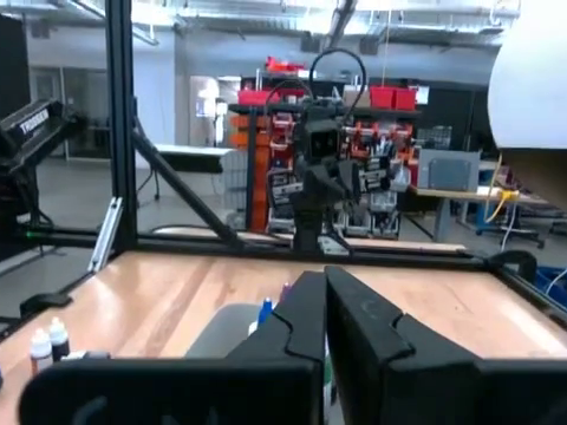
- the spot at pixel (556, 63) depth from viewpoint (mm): 245
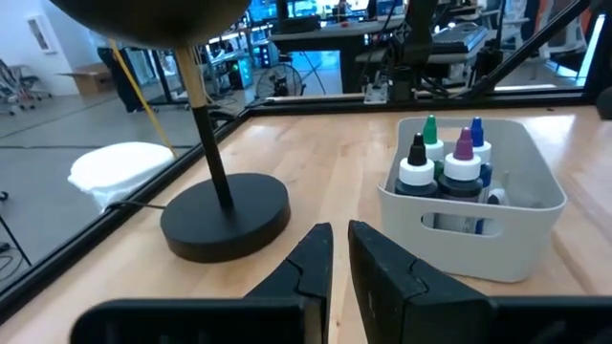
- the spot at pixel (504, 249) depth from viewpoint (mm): 239
